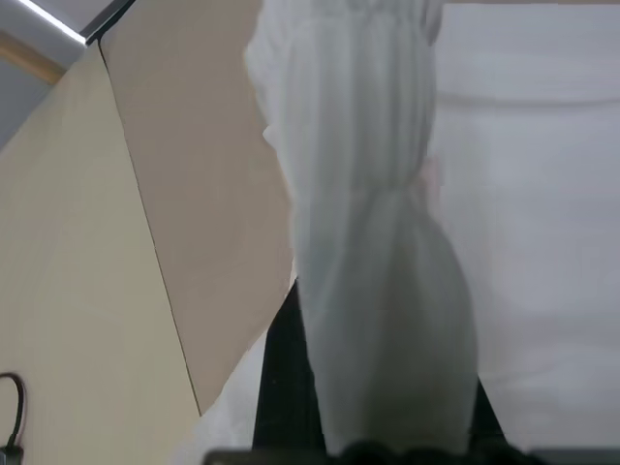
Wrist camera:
does the camera sit more than 0.2 metres from the surface at <158, 184> yes
Is the camera closer to the surface at <382, 282> than to the surface at <458, 197>? yes
With the surface at <335, 308> as zero, what's the depth of the surface at <46, 422> in metres? Tell me briefly. By about 0.255 metres.
Who's farther from the camera here, the surface at <291, 336> or the surface at <193, 249>? Answer in a sentence. The surface at <193, 249> is further.
